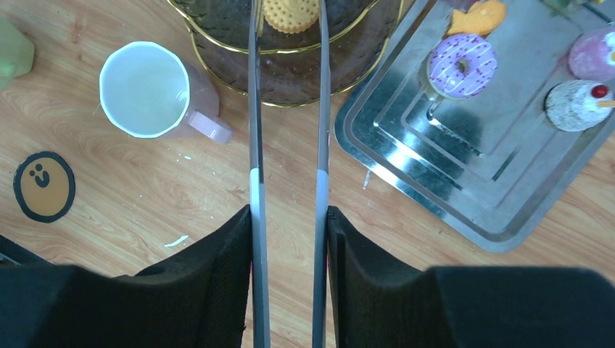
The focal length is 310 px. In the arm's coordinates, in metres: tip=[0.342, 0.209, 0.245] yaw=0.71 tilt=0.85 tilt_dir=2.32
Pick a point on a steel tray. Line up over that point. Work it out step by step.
Steel tray: at (475, 155)
Spot straight below the gripper: (310, 185)
Offset right in the image: about 0.192 m
Offset up in the image: about 0.035 m
Image right, in the arm's axes = (cos(yaw), sin(yaw)) = (cos(0.71), sin(0.71)) = (0.758, 0.652)
Image up, in the arm's axes = (-sin(yaw), cos(yaw)) = (-0.652, 0.758)
Move = offset right * image right + offset up * image up = 0.192 * (0.758, 0.652) + 0.035 * (-0.652, 0.758) = (0.123, 0.152) m
Goal = tip + move = (0.342, 0.209) + (0.123, 0.152) = (0.465, 0.361) m
Length of the move = sqrt(0.123^2 + 0.152^2) = 0.196 m
Lined up already (within 0.02 m)? 0.196 >= 0.02, so no
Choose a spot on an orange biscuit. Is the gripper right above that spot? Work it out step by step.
Orange biscuit: at (291, 14)
Spot straight below the gripper: (310, 185)
Offset right in the image: about -0.009 m
Offset up in the image: about 0.141 m
Image right, in the arm's axes = (cos(yaw), sin(yaw)) = (cos(0.71), sin(0.71)) = (0.758, 0.652)
Image up, in the arm's axes = (-sin(yaw), cos(yaw)) = (-0.652, 0.758)
Move = offset right * image right + offset up * image up = -0.009 * (0.758, 0.652) + 0.141 * (-0.652, 0.758) = (-0.099, 0.101) m
Goal = tip + move = (0.342, 0.209) + (-0.099, 0.101) = (0.243, 0.310) m
Length of the move = sqrt((-0.099)^2 + 0.101^2) = 0.141 m
Lined up (within 0.02 m)? 0.141 >= 0.02, so no
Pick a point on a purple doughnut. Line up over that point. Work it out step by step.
Purple doughnut: at (464, 51)
Spot straight below the gripper: (310, 185)
Offset right in the image: about 0.164 m
Offset up in the image: about 0.143 m
Image right, in the arm's axes = (cos(yaw), sin(yaw)) = (cos(0.71), sin(0.71)) = (0.758, 0.652)
Image up, in the arm's axes = (-sin(yaw), cos(yaw)) = (-0.652, 0.758)
Move = offset right * image right + offset up * image up = 0.164 * (0.758, 0.652) + 0.143 * (-0.652, 0.758) = (0.031, 0.215) m
Goal = tip + move = (0.342, 0.209) + (0.031, 0.215) = (0.373, 0.424) m
Length of the move = sqrt(0.031^2 + 0.215^2) = 0.217 m
Lined up already (within 0.02 m)? 0.217 >= 0.02, so no
